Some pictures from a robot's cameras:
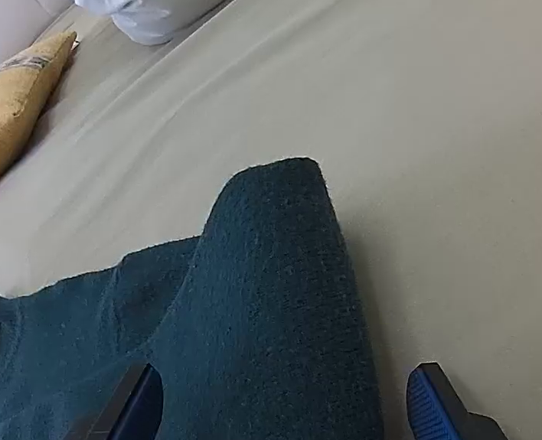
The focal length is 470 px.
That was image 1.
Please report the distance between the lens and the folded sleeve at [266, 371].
It's roughly 4.8 inches from the lens.
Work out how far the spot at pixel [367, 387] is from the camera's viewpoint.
It's roughly 4.6 inches from the lens.
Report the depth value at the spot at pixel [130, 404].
3.8 inches, roughly.
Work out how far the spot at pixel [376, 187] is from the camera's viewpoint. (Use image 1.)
The camera is 7.0 inches from the spot at pixel [376, 187].
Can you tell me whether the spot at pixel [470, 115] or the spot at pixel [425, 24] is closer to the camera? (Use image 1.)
the spot at pixel [470, 115]
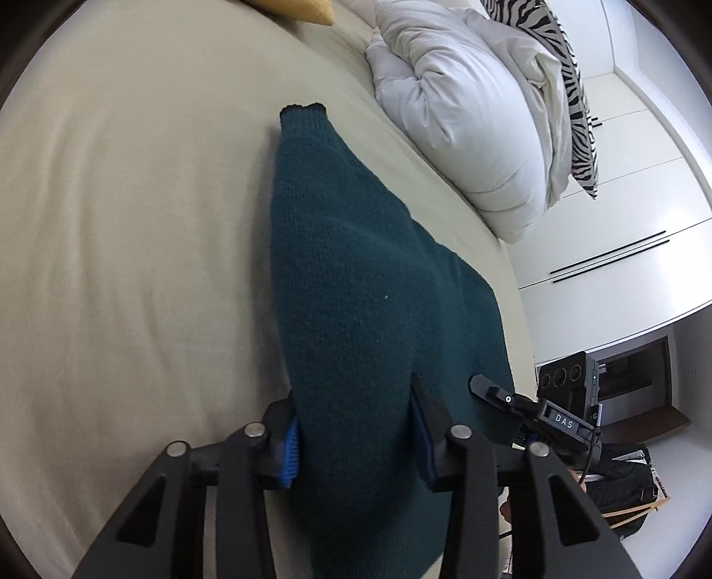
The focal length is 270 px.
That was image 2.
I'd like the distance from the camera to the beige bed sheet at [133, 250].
3.0 inches from the camera.
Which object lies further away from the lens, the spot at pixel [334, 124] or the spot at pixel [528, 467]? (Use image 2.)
The spot at pixel [334, 124], it's more distant.
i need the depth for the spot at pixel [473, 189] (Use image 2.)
It's about 18.7 inches away.
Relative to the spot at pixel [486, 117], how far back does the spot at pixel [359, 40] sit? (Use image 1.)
I'd say 3.2 inches.
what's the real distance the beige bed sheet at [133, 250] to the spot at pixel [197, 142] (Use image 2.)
About 2.6 inches apart.
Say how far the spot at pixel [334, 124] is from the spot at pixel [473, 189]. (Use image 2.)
I get 14.6 inches.
